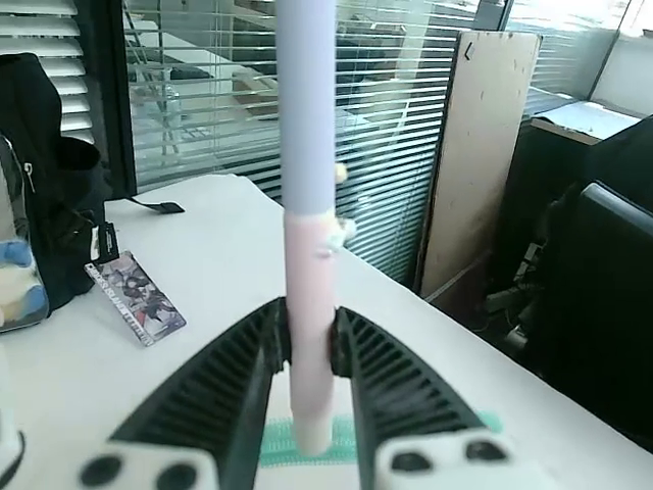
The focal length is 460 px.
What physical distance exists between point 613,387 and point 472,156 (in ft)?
2.633

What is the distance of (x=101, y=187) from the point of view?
472 mm

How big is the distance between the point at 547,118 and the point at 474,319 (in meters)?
0.687

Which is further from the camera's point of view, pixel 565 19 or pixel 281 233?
pixel 565 19

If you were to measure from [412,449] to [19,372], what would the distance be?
1.405 feet

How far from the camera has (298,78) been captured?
0.108 metres

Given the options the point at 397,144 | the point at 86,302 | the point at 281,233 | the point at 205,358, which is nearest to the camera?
the point at 205,358

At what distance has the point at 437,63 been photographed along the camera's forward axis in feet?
3.564

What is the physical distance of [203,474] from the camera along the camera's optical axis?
0.239ft

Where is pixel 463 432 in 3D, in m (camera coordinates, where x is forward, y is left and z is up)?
(0.084, -0.023, -0.034)

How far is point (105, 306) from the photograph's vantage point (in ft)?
1.547

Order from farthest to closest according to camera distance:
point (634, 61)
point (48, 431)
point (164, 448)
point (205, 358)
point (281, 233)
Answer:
point (634, 61), point (281, 233), point (48, 431), point (205, 358), point (164, 448)

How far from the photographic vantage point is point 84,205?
0.448 metres

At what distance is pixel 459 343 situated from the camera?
0.507 meters

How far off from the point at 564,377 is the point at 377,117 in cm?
66.5

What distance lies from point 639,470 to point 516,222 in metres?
1.269

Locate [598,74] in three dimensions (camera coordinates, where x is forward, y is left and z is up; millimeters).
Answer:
(1765, -999, 655)

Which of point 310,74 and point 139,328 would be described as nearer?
point 310,74

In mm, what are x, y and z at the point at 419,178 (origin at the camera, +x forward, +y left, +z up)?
(1259, -226, 184)

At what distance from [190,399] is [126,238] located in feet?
1.754

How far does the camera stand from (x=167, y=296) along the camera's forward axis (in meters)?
0.499

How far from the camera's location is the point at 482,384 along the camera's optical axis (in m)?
0.462
